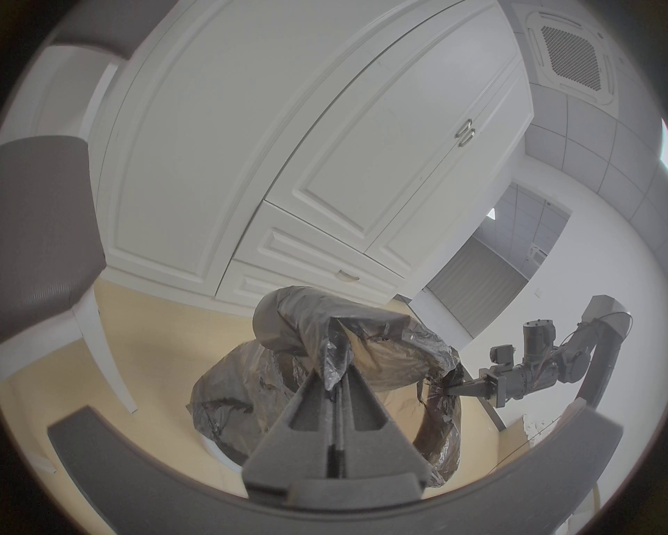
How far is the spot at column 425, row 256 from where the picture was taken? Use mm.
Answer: around 847 mm
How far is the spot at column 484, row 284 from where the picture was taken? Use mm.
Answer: around 4729 mm
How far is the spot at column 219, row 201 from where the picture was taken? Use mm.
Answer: around 362 mm
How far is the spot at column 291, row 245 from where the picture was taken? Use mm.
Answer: around 511 mm
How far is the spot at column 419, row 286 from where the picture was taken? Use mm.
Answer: around 2372 mm
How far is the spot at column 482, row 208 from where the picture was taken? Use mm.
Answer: around 1879 mm
